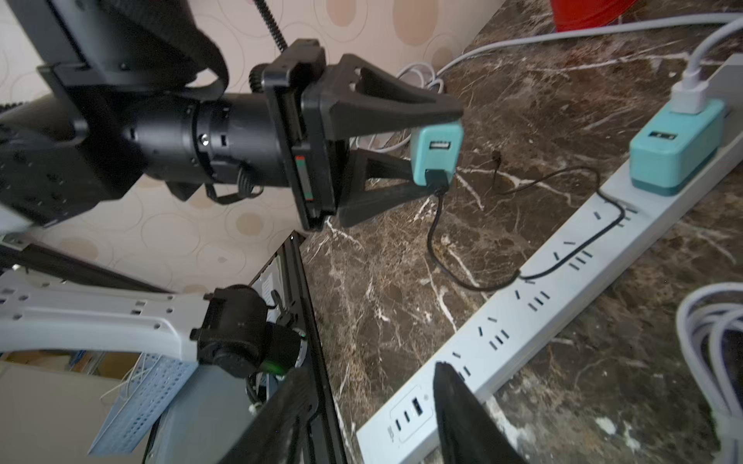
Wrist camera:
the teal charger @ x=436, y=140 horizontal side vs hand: right
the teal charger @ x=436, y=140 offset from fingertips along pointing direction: 3.8 inches
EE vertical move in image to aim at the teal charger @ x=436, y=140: up
